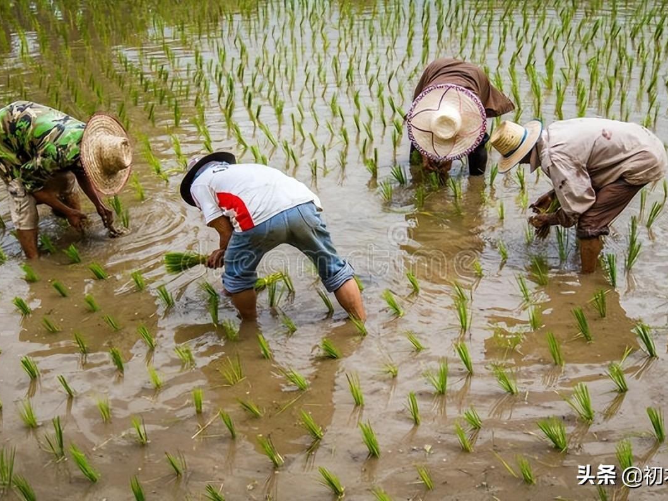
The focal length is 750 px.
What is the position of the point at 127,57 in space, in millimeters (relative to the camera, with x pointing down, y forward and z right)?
(-2066, 8015, -2218)

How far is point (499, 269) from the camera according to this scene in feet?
13.1

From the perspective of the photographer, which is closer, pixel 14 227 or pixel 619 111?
pixel 14 227

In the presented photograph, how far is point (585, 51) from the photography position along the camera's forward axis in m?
6.97

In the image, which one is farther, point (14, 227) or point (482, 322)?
point (14, 227)

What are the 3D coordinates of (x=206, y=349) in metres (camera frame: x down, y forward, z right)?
(0.46, 3.47, -0.59)

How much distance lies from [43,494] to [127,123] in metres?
3.81

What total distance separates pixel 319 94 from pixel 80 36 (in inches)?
152

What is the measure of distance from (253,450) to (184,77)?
524cm

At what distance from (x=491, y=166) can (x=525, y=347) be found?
220 centimetres

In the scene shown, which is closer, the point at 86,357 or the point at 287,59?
the point at 86,357

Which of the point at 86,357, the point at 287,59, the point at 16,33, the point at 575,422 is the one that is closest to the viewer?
the point at 575,422

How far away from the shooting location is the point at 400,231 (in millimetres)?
4495

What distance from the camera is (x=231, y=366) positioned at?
3240mm

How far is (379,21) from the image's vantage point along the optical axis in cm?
861

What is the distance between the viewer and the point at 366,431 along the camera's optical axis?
8.80 ft

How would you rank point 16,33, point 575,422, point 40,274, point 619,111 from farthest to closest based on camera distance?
point 16,33 > point 619,111 > point 40,274 > point 575,422

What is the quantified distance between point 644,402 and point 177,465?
5.82 ft

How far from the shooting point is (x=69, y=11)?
9823mm

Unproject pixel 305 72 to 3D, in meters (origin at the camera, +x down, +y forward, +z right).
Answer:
(-1.65, 6.91, -0.26)

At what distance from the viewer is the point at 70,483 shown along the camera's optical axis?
106 inches

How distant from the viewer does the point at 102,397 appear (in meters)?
3.15

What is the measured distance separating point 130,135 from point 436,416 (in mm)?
4024
